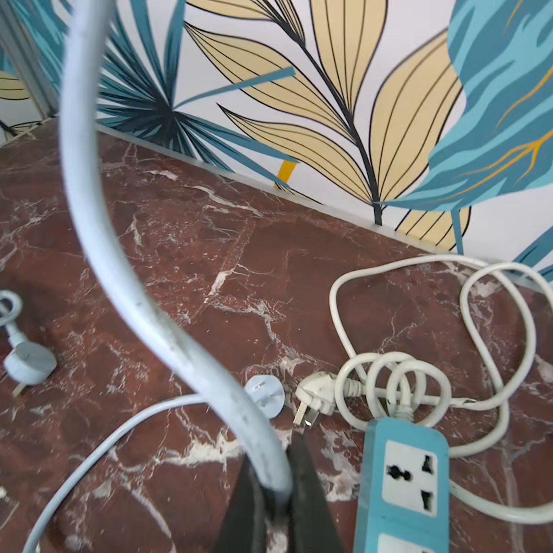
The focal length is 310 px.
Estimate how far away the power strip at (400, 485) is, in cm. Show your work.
Actual size ≈ 5.6 cm
Opposite edges: (360, 485), (448, 486)
Size in the image = sqrt((448 - 360)^2 + (486 - 485)^2) = 88 px
Distance = focal length * actual size / size in the image = 310 * 5.6 / 88 = 19.7 cm
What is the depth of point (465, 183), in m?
0.359
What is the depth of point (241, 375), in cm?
29.7
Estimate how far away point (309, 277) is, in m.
0.367
